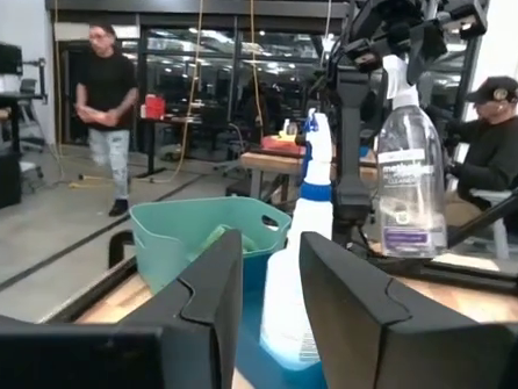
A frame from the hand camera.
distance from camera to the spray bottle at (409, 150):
47.5 centimetres
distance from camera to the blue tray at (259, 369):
42.8 centimetres
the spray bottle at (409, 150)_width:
8.0 centimetres
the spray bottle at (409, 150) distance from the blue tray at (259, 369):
32.3 centimetres
